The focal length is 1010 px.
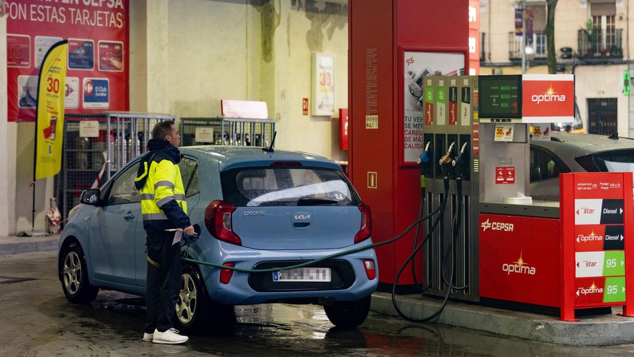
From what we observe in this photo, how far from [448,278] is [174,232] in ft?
9.79

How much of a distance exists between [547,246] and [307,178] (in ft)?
7.15

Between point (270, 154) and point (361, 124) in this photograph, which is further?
point (361, 124)

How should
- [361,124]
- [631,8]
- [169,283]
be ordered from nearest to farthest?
[169,283] → [361,124] → [631,8]

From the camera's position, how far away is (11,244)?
50.4 feet

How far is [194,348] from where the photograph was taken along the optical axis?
314 inches

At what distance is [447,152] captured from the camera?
32.0 ft

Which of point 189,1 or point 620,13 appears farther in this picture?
point 620,13

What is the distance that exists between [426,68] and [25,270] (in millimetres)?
5974

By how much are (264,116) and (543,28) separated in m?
38.7

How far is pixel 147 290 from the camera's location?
8.35m

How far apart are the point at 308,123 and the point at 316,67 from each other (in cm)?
121

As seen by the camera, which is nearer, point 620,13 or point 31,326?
point 31,326

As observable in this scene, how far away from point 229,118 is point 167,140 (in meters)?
10.8

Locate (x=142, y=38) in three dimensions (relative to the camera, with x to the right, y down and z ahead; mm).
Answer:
(-3173, -2542, 18453)

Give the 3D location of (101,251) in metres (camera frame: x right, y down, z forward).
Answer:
(-2.08, 0.71, 9.76)

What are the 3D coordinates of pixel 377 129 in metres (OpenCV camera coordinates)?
(0.63, -0.51, 10.55)

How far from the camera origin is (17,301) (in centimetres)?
1032

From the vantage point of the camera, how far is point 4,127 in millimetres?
16312

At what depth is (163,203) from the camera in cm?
804

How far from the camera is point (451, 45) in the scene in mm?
10602

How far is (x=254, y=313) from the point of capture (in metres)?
9.81

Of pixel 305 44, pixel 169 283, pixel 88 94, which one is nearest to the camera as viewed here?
pixel 169 283
